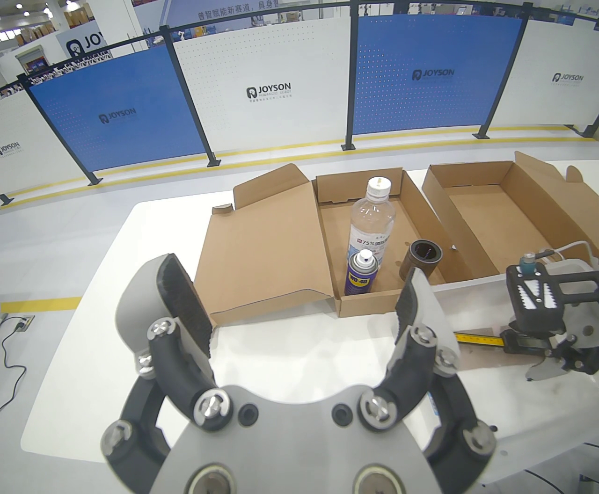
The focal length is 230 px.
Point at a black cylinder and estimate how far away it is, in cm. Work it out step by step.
Location: (423, 254)
Edge pixels: (405, 254), (433, 268)
Span in the image = sqrt((433 - 405)**2 + (268 - 254)**2) = 31 px
Actual span ~ 4.7 cm
Depth = focal length * actual span / span in the image = 230 * 4.7 / 31 = 34.9 cm
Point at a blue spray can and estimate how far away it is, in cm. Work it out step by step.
Location: (362, 266)
Edge pixels: (347, 270), (375, 275)
Span in the image = sqrt((375 - 347)**2 + (275 - 270)**2) = 28 px
Actual span ~ 4.1 cm
Depth = focal length * actual span / span in the image = 230 * 4.1 / 28 = 33.7 cm
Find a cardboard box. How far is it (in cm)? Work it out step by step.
Location: (271, 254)
Edge pixels: (203, 246), (446, 233)
Span in the image = sqrt((446 - 203)**2 + (246 - 233)**2) = 243 px
Actual span ~ 49.0 cm
Depth = focal length * actual span / span in the image = 230 * 49.0 / 243 = 46.4 cm
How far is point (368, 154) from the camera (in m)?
2.249
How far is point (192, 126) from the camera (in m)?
2.205
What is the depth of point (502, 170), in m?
0.515
